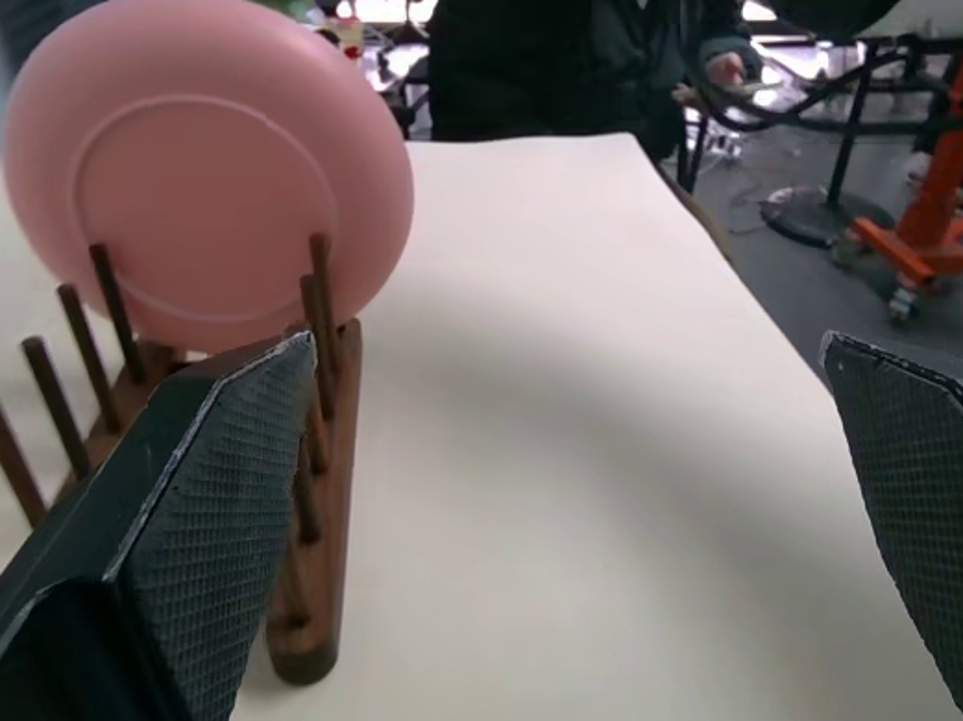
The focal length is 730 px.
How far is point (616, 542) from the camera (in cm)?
31.5
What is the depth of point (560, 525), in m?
0.32
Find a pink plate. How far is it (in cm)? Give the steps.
Pixel: (189, 132)
Edge pixels: (15, 213), (392, 119)
Span in pixels = √((392 − 15)² + (213 − 119)²) = 389 px
Physical span ≈ 17.9 cm
Depth = focal length × physical span ÷ span in pixels = 730 × 17.9 ÷ 389 = 33.6 cm
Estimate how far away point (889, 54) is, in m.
0.32
